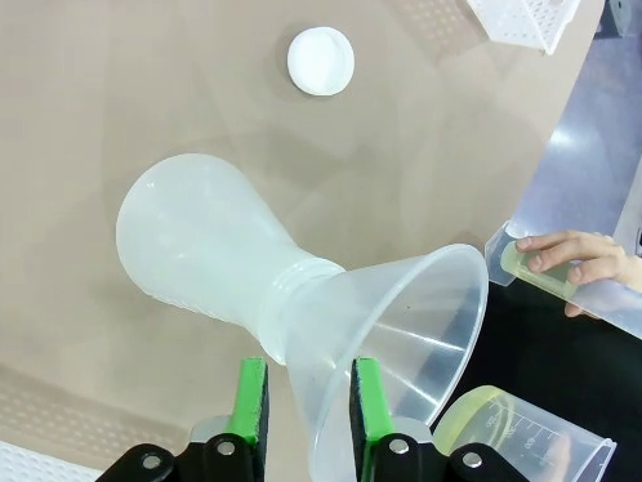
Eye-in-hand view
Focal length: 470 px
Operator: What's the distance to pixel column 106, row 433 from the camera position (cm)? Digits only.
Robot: 32.2
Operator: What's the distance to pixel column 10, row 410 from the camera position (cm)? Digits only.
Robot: 27.3
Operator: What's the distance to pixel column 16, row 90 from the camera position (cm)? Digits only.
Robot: 23.5
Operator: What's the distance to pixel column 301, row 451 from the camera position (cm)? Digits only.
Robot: 45.0
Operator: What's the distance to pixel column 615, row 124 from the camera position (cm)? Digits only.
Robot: 278.1
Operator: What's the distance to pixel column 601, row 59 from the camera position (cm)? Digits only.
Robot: 245.6
